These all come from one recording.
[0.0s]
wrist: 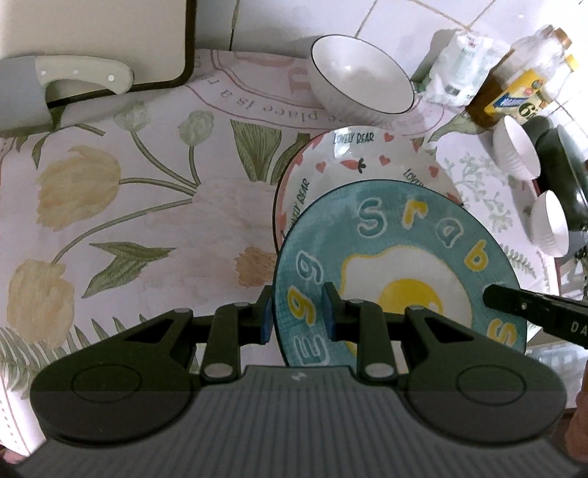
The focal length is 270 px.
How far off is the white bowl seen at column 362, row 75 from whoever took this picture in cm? 27.3
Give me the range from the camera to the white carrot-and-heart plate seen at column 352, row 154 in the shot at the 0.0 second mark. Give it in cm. 23.8
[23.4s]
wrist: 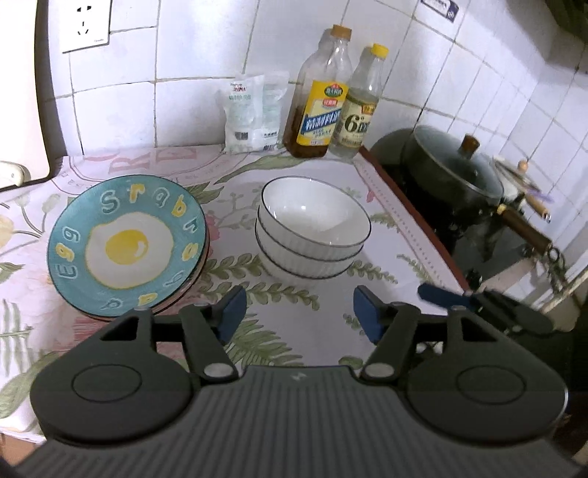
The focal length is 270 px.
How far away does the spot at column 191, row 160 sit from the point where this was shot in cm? 43.2
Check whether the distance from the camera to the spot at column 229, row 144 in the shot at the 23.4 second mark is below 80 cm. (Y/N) Y
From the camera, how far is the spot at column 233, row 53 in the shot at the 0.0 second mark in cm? 26.1
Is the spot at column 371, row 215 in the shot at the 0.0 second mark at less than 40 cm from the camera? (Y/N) Y
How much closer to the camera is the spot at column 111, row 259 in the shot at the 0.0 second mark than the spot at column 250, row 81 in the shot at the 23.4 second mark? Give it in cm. 22.0
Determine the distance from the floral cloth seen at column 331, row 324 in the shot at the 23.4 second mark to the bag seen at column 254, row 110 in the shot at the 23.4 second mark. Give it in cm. 34.6
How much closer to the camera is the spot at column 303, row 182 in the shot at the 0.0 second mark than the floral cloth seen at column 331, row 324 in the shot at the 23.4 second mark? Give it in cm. 8.9
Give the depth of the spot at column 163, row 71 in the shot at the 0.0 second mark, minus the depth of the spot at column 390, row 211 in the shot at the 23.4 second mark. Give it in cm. -26.2
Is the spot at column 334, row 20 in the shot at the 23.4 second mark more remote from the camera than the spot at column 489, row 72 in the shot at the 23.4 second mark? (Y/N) N
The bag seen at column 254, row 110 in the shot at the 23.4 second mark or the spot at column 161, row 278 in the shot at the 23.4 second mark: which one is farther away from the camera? bag seen at column 254, row 110 in the shot at the 23.4 second mark
